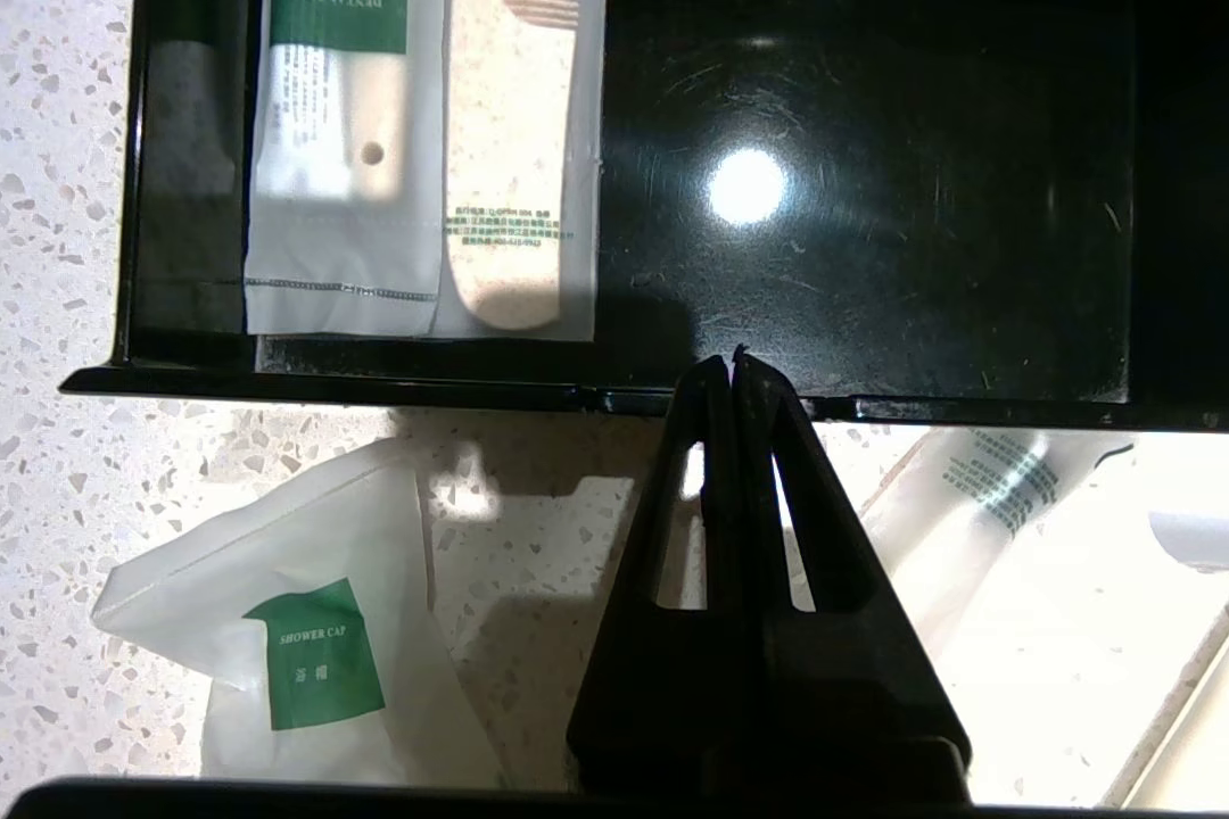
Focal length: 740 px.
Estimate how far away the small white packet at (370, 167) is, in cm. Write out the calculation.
True size ≈ 3.9 cm
Edge pixels: (254, 166), (441, 168)
Size in the image = √((441 - 254)² + (168 - 166)²) = 187 px
Distance = focal length × true size / size in the image = 740 × 3.9 / 187 = 15.4 cm
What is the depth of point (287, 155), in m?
0.153
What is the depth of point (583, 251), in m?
0.159
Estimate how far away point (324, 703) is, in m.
0.146
